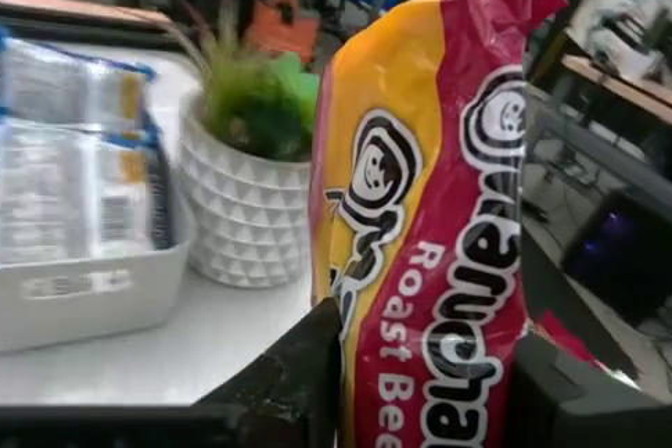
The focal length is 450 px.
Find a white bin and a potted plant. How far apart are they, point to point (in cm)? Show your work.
White bin: at (27, 305), depth ~ 24.8 cm
Potted plant: at (248, 117), depth ~ 30.0 cm
Difference across the image ~ 16.4 cm
Depth difference = 30.0 - 24.8 = 5.2 cm
Total distance = sqrt(difference across the image**2 + depth difference**2) = sqrt(16.4**2 + 5.2**2) = 17.2 cm
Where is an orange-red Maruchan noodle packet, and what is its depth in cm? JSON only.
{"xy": [420, 104], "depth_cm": 8.0}
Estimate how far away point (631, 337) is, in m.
2.01
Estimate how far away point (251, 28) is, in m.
2.87
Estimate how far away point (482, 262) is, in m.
0.07
